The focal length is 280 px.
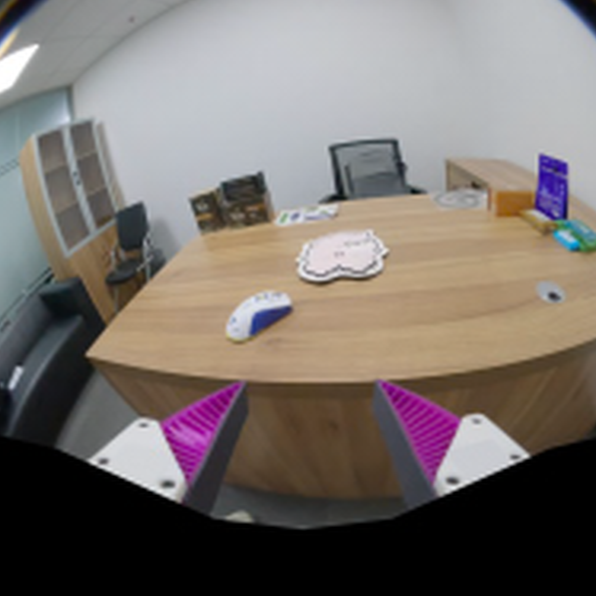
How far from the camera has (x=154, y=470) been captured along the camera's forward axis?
0.066 m

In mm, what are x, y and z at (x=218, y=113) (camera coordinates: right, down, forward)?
(-627, -1406, 1737)

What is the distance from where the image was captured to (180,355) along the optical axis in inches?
17.33

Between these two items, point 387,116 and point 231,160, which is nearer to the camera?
point 387,116

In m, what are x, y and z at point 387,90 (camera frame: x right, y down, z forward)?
(0.605, -1.389, 1.426)

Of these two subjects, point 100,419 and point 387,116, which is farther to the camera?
point 387,116

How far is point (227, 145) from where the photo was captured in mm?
1888

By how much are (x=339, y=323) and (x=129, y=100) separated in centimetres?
278.2

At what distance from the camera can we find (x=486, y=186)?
2.976 feet

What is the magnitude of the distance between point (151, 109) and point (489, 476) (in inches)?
108.34

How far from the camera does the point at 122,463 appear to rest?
0.064 m

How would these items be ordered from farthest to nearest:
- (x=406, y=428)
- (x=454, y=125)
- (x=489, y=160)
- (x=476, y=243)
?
(x=454, y=125) → (x=489, y=160) → (x=476, y=243) → (x=406, y=428)

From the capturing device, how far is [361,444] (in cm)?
47.2

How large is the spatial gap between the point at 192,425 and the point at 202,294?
52.0 cm

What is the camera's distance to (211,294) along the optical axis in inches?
23.04

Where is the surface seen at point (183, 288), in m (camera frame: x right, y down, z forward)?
(-0.282, -0.020, 0.646)

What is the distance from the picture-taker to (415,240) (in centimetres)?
59.6

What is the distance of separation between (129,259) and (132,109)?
4.909 ft

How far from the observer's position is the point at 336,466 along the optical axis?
0.571 meters

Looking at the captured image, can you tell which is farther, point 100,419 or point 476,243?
point 100,419

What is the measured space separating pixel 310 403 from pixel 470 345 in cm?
24.0

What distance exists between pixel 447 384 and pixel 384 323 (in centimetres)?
13.5

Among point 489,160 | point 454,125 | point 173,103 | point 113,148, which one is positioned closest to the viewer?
point 489,160
